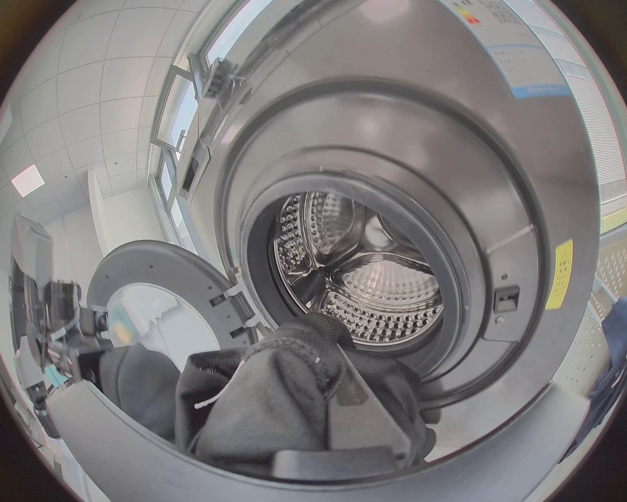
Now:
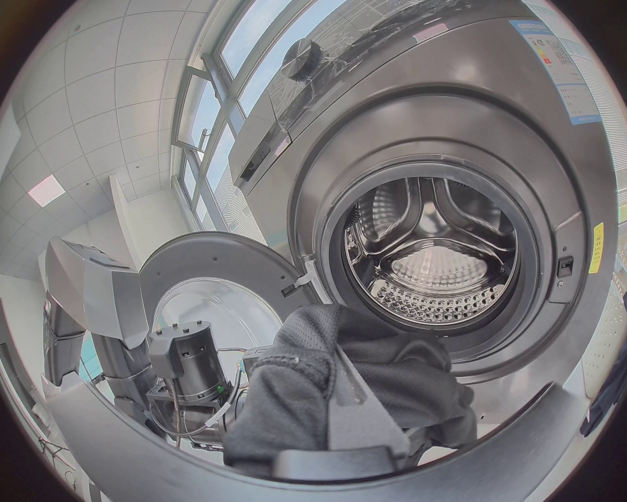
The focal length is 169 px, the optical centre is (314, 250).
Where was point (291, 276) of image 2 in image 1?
[219, 286]
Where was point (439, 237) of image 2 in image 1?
[386, 251]
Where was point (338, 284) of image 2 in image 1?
[263, 296]
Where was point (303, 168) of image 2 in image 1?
[220, 183]
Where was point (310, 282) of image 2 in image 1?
[240, 293]
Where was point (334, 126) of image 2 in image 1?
[237, 142]
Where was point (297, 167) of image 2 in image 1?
[216, 182]
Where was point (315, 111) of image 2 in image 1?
[224, 128]
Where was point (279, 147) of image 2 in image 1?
[204, 162]
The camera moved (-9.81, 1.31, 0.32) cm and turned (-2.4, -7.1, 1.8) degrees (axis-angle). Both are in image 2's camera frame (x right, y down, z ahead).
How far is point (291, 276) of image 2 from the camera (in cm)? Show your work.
In image 1: (219, 286)
Lens distortion: too large to triangulate
Estimated depth: about 30.8 cm
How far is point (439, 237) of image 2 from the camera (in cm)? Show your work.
In image 1: (386, 251)
Lens distortion: too large to triangulate
Estimated depth: about 39.3 cm
